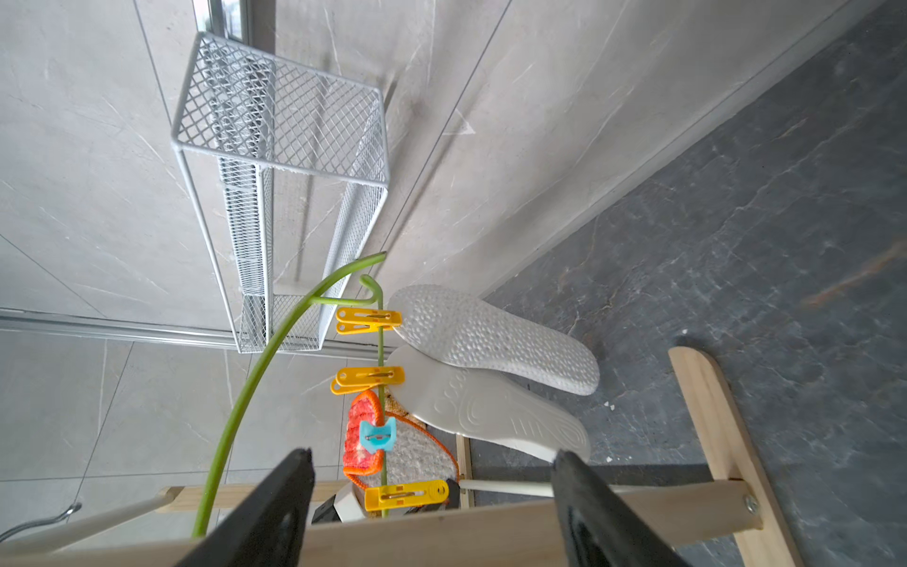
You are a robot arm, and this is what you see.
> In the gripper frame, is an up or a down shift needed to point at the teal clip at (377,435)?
Down.
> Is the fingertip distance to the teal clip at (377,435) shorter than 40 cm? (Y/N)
Y.
